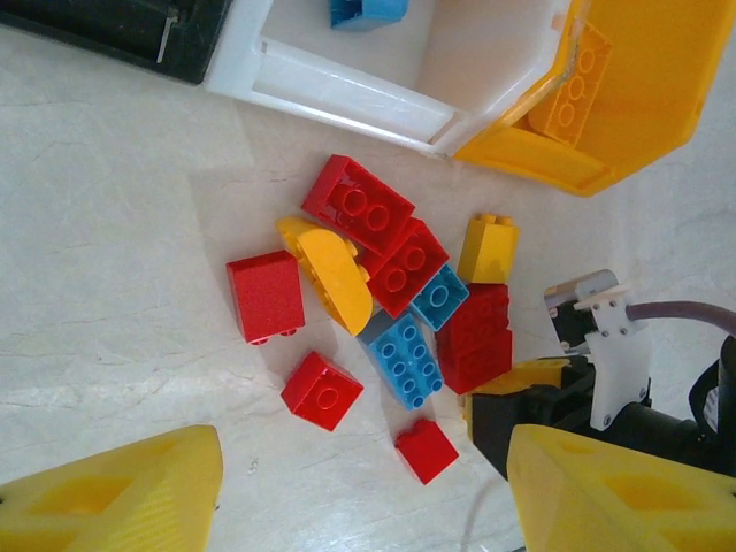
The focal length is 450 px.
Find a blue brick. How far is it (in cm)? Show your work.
Location: (397, 347)
Opposite edges: (380, 371), (426, 343)
Apparent size = sqrt((426 - 380)^2 + (371 - 343)^2) = 54 px
True size: about 3.2 cm
Depth = focal length * true size / apparent size = 450 * 3.2 / 54 = 26.7 cm
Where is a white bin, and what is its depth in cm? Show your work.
Location: (409, 102)
Opposite edges: (206, 77), (541, 77)
Apparent size = 541 - 206 = 335 px
True size: about 13.2 cm
Depth = focal length * true size / apparent size = 450 * 13.2 / 335 = 17.7 cm
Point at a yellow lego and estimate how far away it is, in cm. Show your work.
Location: (323, 253)
Opposite edges: (304, 219), (367, 322)
Apparent size = sqrt((367 - 304)^2 + (322 - 219)^2) = 121 px
True size: about 6.1 cm
Depth = focal length * true size / apparent size = 450 * 6.1 / 121 = 22.7 cm
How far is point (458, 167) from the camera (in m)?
0.272
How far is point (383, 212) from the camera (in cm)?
23.2
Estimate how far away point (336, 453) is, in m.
0.294
